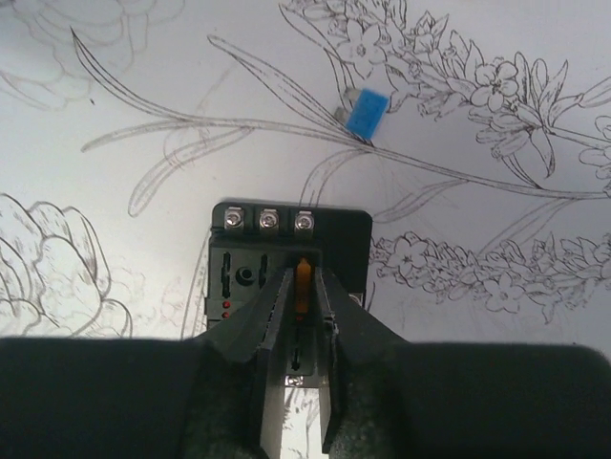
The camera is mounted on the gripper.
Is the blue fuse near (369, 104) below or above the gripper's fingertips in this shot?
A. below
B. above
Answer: B
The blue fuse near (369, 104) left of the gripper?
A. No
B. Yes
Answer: A
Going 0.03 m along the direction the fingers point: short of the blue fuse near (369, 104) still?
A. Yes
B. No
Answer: A
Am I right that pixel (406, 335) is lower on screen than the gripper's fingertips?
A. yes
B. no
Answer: A
